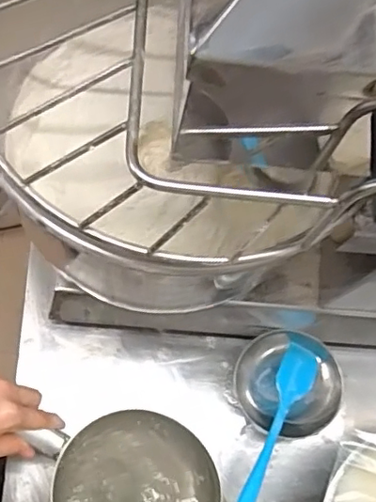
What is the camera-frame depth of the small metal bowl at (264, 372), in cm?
60.1
